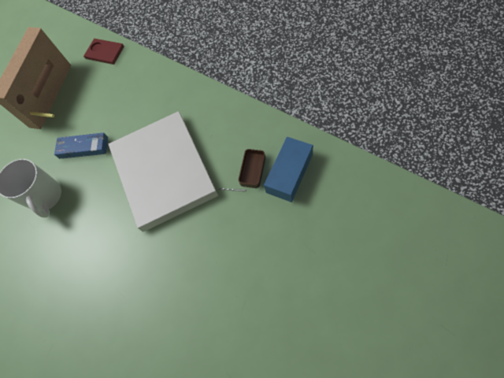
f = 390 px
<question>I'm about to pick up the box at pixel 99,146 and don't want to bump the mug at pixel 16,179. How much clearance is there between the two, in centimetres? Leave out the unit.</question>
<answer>4.6</answer>
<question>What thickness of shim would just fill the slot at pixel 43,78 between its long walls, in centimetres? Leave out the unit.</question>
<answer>2.1</answer>
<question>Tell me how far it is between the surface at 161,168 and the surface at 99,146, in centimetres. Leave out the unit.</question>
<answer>15.4</answer>
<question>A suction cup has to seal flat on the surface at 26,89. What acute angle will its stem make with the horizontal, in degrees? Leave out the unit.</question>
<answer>0</answer>
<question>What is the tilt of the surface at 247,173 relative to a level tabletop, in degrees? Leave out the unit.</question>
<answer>1</answer>
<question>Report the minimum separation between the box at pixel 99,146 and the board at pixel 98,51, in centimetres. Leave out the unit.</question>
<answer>19.9</answer>
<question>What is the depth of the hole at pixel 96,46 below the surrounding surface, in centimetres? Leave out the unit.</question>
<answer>0.6</answer>
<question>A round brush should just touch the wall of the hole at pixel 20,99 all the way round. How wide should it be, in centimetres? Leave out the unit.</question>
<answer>2.1</answer>
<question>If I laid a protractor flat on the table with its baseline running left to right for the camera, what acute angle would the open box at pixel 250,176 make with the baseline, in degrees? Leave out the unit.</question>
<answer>79</answer>
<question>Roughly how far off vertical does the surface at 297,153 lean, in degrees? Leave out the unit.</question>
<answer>90</answer>
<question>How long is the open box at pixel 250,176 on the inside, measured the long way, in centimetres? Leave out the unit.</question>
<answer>7.1</answer>
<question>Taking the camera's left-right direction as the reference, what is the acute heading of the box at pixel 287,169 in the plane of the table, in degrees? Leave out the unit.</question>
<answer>65</answer>
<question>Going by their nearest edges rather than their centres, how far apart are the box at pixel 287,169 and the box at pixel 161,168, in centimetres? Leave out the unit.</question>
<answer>9.2</answer>
